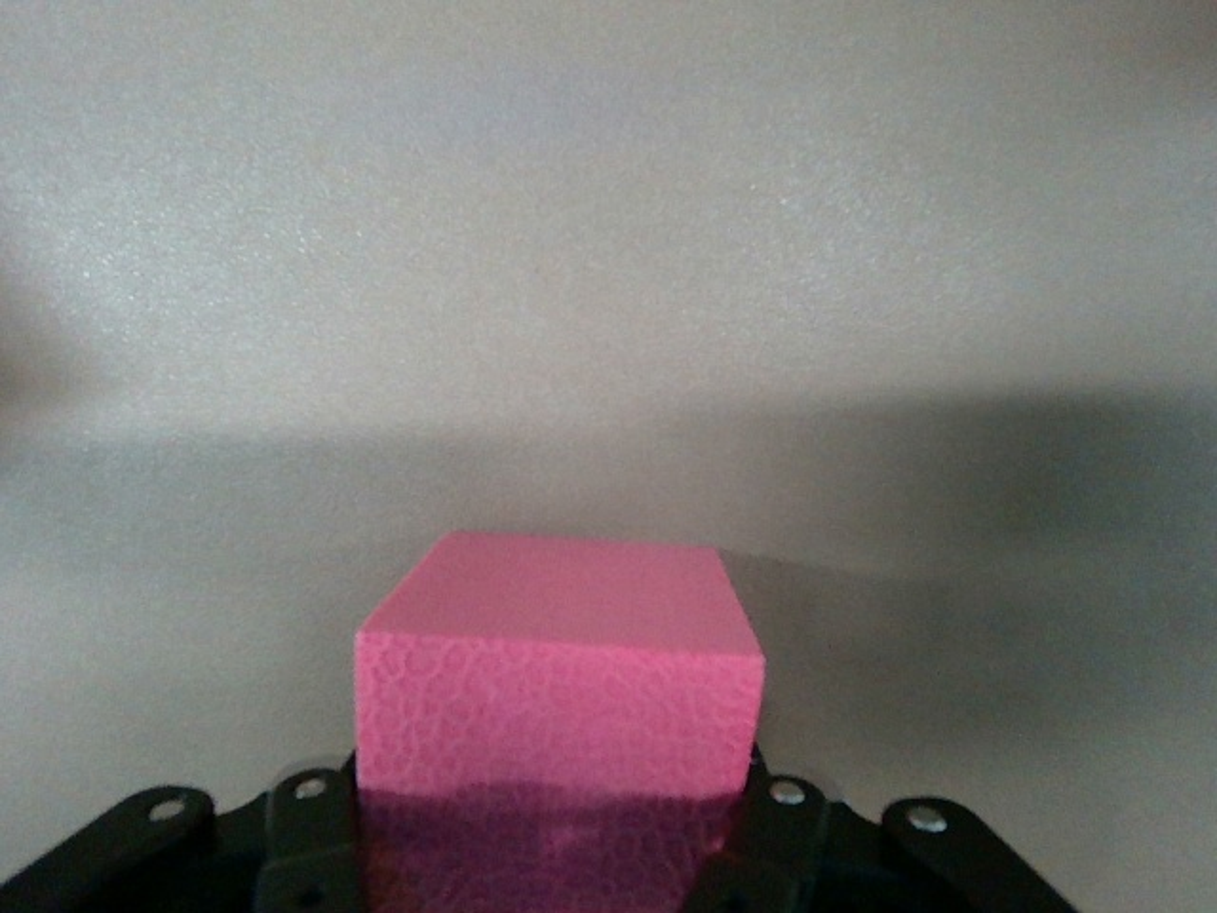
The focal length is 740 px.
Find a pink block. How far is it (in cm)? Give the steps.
Position in the image: (560, 689)
Endpoints: (358, 722), (755, 722)
Span in the image = 755 - 358 = 397 px
True span ≈ 6.0 cm
Distance = focal length · true span / span in the image = 740 · 6.0 / 397 = 11.2 cm
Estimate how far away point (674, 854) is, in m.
0.115
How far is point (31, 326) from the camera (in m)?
0.156
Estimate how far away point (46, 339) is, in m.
0.156
